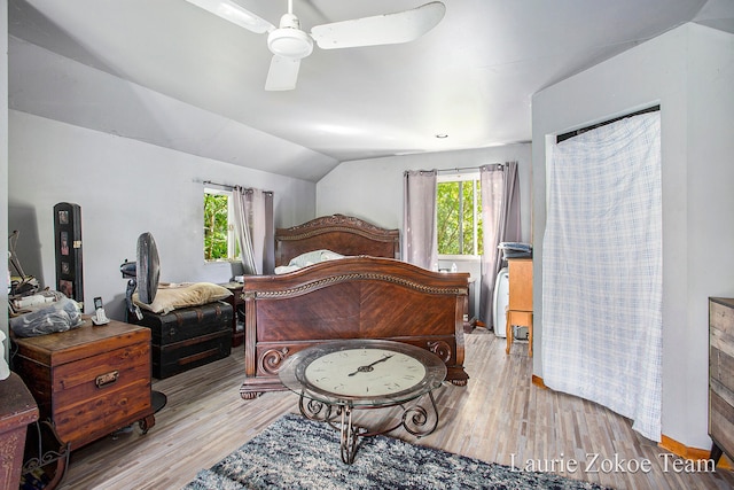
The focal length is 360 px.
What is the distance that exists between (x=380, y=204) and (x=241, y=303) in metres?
2.56

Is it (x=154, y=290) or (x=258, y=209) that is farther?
(x=258, y=209)

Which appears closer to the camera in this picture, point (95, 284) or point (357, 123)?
point (95, 284)

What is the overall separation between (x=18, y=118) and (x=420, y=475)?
3627 millimetres

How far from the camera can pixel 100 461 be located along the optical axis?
1.90m

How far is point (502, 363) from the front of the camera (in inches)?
136

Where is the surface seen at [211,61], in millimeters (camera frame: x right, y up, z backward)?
(-1060, 1252, -2430)

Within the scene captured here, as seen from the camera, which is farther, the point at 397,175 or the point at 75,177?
the point at 397,175

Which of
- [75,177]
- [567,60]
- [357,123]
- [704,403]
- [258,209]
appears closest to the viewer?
[704,403]

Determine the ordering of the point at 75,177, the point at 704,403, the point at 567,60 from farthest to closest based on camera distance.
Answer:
1. the point at 75,177
2. the point at 567,60
3. the point at 704,403

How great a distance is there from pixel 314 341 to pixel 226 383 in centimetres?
91

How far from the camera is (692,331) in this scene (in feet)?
6.43

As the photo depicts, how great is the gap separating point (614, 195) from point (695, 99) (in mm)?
663

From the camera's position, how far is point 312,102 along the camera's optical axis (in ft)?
10.5

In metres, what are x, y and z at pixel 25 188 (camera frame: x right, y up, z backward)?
(-2.57, 0.42, -2.68)

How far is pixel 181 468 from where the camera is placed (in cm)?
184

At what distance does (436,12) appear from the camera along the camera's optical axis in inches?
53.1

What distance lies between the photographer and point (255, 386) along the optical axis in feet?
8.66

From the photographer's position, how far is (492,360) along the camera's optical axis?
351 centimetres

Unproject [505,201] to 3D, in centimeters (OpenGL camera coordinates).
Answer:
(180, 57, -464)

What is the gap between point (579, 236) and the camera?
2611 mm

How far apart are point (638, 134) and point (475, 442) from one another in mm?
2133

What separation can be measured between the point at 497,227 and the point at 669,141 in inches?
106
